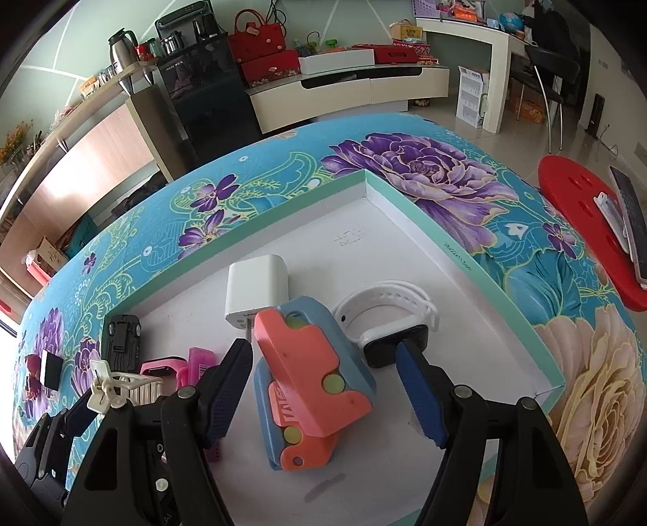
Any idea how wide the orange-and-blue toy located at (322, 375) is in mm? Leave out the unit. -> 40
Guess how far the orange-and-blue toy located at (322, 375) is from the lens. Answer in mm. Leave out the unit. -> 105
